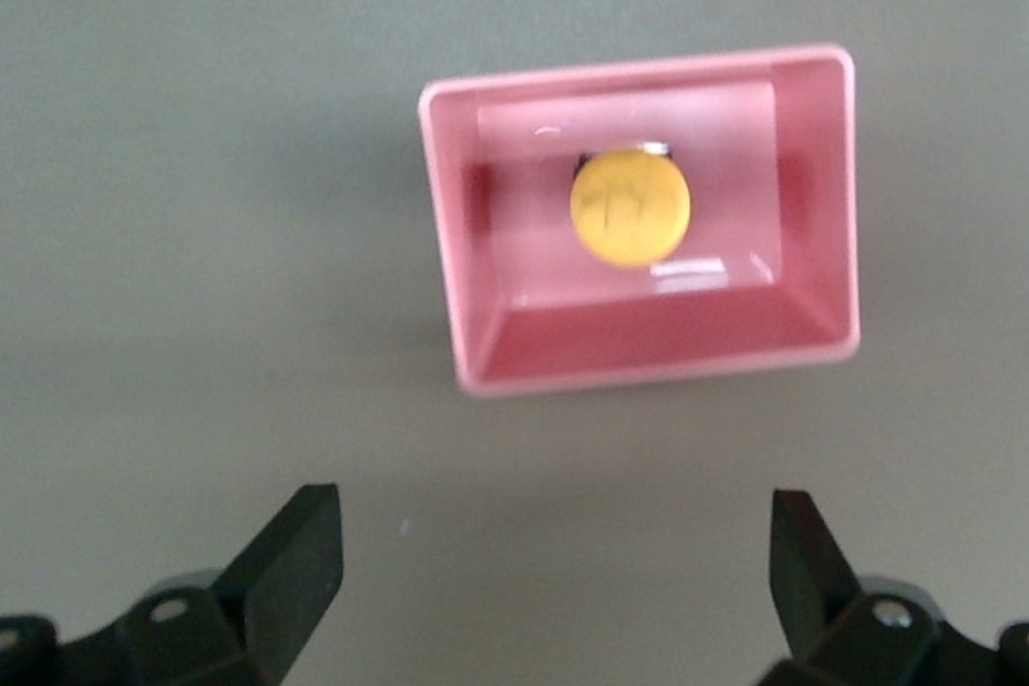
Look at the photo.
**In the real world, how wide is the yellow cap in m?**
0.04

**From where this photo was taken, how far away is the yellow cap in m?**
0.23

